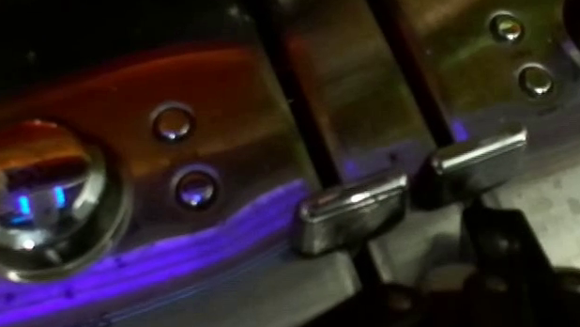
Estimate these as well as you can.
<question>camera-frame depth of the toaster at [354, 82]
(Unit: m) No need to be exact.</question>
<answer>0.19 m.</answer>
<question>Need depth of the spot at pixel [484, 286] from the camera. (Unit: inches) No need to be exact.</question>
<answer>5 in.</answer>
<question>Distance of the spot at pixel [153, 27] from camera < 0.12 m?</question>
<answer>No.</answer>
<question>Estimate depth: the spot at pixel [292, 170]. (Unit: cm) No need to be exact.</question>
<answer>17 cm.</answer>
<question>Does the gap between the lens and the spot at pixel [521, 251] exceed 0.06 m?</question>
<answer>Yes.</answer>
